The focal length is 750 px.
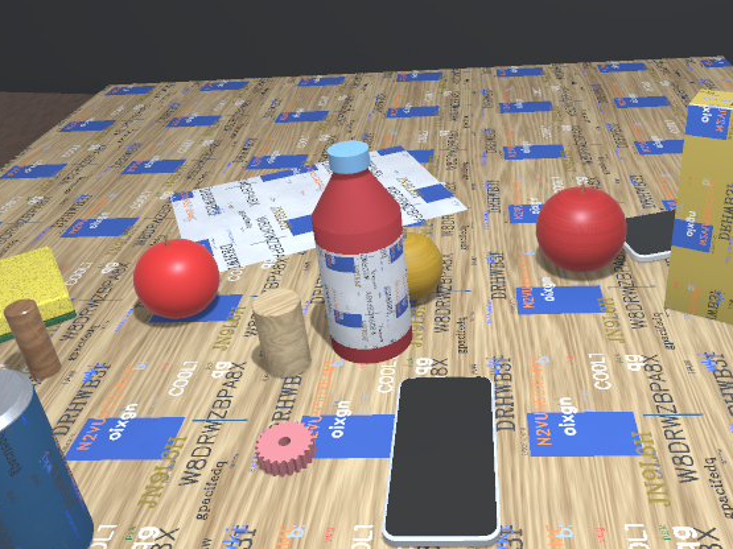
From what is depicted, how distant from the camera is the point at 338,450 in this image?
0.53 metres

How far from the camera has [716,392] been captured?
1.728ft

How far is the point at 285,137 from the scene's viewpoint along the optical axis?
3.427 feet

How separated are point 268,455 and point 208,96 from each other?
85.3 cm

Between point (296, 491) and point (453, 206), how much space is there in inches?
16.22

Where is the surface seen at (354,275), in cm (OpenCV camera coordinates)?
(-0.8, 0.0, 55.8)

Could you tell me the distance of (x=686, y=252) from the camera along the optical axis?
0.58 m

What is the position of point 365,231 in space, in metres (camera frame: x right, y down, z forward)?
(-0.001, -0.031, 0.539)

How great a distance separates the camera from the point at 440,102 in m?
1.11

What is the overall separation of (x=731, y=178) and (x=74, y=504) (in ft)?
1.62

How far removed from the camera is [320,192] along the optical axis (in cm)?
88.4

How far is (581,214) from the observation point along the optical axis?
63.4cm

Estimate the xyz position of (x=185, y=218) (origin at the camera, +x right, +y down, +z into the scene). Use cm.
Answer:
(-20.3, -6.4, 86.0)

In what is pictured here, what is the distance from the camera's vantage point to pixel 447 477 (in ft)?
1.58

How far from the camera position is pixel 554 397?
0.54 metres

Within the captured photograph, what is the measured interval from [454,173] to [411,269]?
11.40 inches
